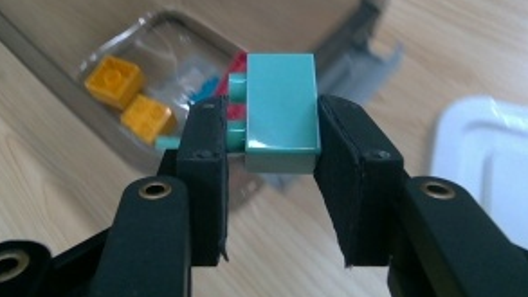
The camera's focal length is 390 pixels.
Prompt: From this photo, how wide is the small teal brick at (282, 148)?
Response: About 1.7 centimeters

